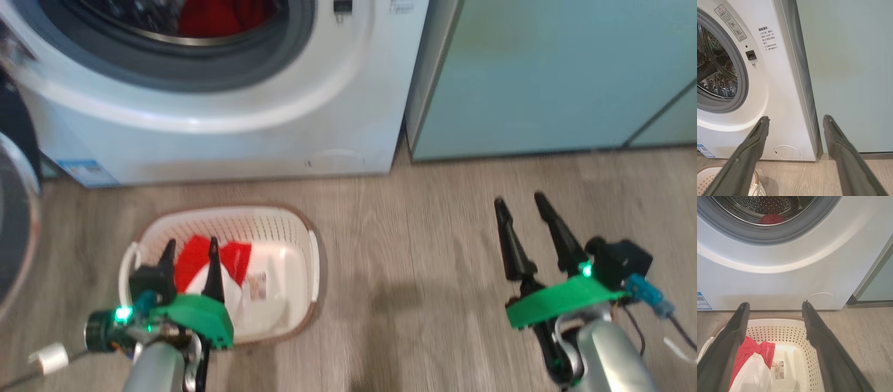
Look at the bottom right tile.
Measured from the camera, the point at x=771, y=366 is 41.5cm away.
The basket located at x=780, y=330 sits 43.1cm from the camera.
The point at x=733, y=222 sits 28.5cm from the camera.
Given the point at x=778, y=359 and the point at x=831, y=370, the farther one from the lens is the point at x=778, y=359.
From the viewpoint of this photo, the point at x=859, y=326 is 56.9cm away.
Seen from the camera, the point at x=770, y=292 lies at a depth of 44.7cm.
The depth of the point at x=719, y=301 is 46.7cm.
